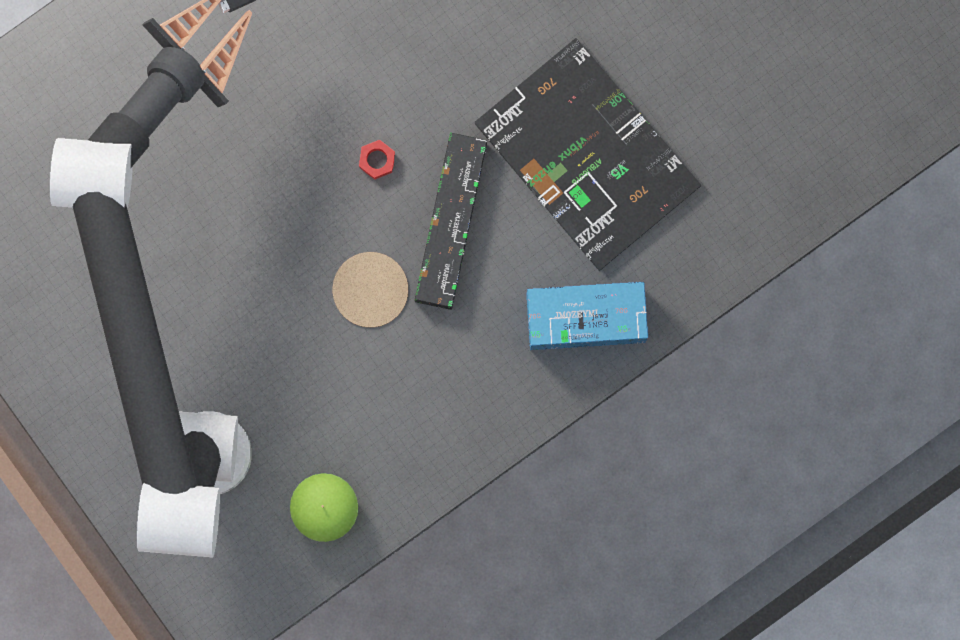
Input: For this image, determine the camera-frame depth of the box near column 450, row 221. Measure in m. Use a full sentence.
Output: Looking through the camera, the box near column 450, row 221 is about 4.10 m away.
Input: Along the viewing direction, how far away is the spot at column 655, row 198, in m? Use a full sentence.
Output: Relative to the camera, the spot at column 655, row 198 sits at a depth of 4.12 m.
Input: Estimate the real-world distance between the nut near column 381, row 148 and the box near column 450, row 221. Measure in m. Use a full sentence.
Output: The distance of the nut near column 381, row 148 from the box near column 450, row 221 is about 0.12 m.
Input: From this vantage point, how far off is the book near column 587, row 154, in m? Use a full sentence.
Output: The camera is separated from the book near column 587, row 154 by 4.13 m.
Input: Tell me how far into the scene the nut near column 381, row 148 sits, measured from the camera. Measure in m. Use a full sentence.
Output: The camera sees the nut near column 381, row 148 at a depth of 4.12 m.
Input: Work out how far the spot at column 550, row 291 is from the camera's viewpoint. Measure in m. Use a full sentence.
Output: The camera's distance to the spot at column 550, row 291 comes out to 4.06 m.
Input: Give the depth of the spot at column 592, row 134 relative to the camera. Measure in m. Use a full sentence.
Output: In camera coordinates, the spot at column 592, row 134 has a depth of 4.13 m.
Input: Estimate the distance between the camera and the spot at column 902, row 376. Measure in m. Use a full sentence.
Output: The camera's distance to the spot at column 902, row 376 comes out to 4.95 m.
